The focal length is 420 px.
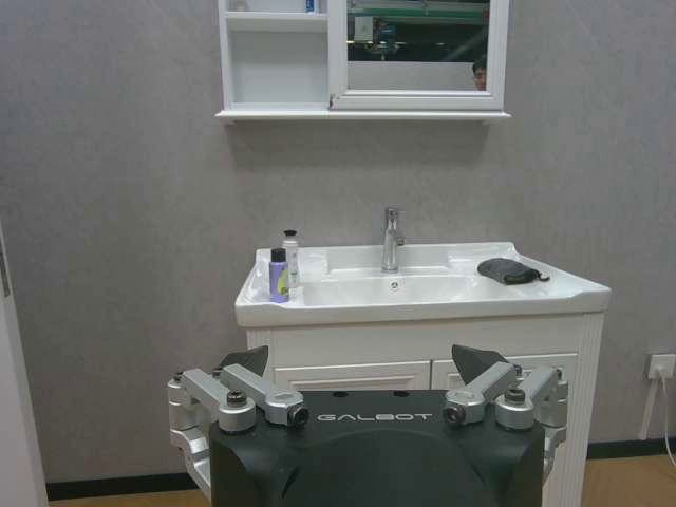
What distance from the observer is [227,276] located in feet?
4.186

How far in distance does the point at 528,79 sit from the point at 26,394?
4.824ft

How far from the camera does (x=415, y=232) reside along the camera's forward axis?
130.5 cm

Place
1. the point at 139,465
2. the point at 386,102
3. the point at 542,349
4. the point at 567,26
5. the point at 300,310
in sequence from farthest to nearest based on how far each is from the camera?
1. the point at 139,465
2. the point at 567,26
3. the point at 386,102
4. the point at 542,349
5. the point at 300,310

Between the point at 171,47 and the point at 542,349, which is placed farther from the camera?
the point at 171,47

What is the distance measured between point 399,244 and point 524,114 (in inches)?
22.06

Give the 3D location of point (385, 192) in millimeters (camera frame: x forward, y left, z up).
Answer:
(1270, -138, 200)

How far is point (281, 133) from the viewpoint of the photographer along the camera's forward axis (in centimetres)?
120.7

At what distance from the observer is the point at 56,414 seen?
1316 mm

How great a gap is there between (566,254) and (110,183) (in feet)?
4.710

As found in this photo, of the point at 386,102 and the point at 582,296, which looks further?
the point at 386,102

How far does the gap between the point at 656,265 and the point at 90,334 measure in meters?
1.862

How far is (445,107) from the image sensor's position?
1.127m

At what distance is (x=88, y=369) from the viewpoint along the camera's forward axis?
1.295 meters

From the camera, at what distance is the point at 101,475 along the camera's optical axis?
1.371 metres

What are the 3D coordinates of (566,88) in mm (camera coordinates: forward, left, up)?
(1260, -693, 520)

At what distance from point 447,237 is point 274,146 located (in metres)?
0.600

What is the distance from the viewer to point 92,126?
1159mm

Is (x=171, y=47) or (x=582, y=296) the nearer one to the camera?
(x=582, y=296)

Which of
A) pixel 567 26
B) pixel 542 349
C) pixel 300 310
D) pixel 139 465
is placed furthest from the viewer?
pixel 139 465

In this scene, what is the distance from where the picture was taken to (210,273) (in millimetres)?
1269

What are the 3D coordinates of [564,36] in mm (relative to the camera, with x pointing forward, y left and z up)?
(1229, -670, 662)

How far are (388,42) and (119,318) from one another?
3.675ft
